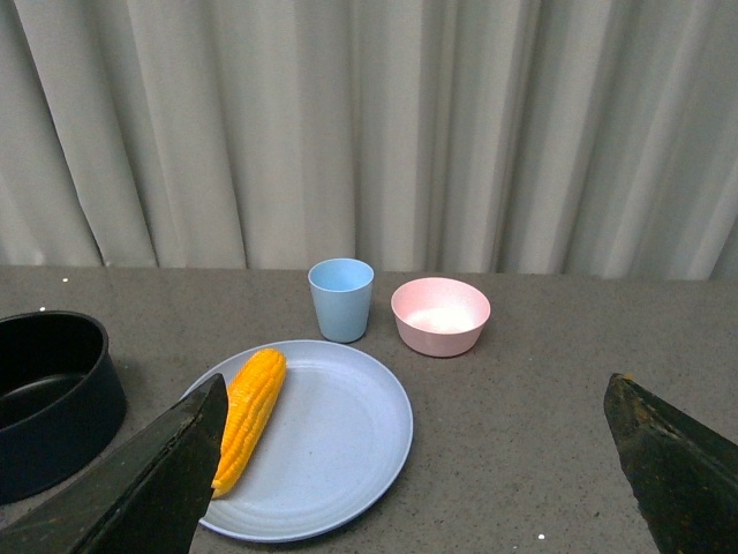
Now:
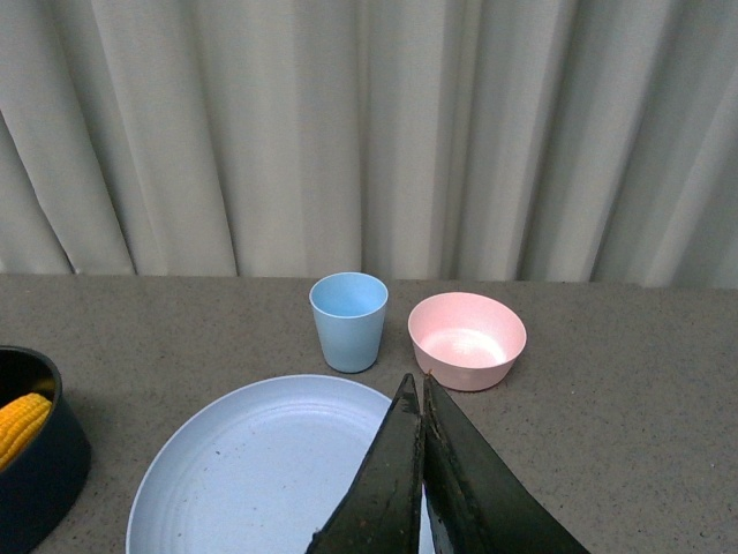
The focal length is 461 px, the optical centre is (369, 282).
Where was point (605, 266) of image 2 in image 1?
[571, 260]
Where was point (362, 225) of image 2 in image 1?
[355, 223]
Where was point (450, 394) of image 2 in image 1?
[426, 359]
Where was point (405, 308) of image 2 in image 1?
[392, 294]
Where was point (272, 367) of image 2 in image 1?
[276, 339]
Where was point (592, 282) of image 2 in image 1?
[559, 274]
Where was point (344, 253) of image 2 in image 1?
[339, 248]
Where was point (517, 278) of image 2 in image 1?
[492, 271]
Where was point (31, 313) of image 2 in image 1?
[69, 297]
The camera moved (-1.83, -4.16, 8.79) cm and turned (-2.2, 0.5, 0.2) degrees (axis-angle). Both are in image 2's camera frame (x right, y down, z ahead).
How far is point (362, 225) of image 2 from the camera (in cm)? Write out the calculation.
Match in image 1: (355, 223)
Lens distortion: small
Corrected for the turn = (355, 223) rotated by (2.2, -0.5, -0.2) degrees = (351, 205)
Parallax in y = 205 - 225 = -20 px
Pixels from centre = 205 - 282 = -77 px
Depth = (focal length * move down - pixels from centre * move ahead) / parallax = (461 * (-4.16) - (-77) * 8.79) / (-20) = (-1917.76 - (-676.83)) / (-20) = -1240.93 / (-20) = 62.0 cm
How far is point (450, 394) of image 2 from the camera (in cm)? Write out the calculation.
Match in image 1: (426, 359)
Lens distortion: small
Corrected for the turn = (426, 359) rotated by (2.2, -0.5, -0.2) degrees = (422, 341)
Parallax in y = 341 - 394 = -53 px
Pixels from centre = 341 - 282 = 59 px
Depth = (focal length * move down - pixels from centre * move ahead) / parallax = (461 * (-4.16) - 59 * 8.79) / (-53) = (-1917.76 - 518.61) / (-53) = -2436.37 / (-53) = 46.0 cm
